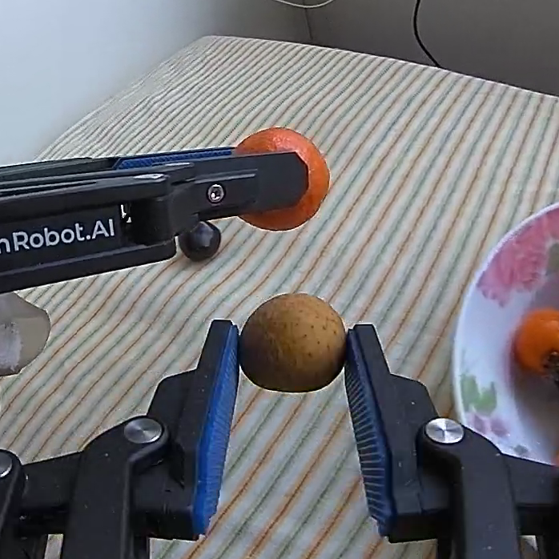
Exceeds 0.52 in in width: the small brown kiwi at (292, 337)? Yes
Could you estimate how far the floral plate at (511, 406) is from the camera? I'd say 6.1 in.
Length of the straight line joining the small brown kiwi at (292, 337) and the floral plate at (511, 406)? 4.0 in or so.
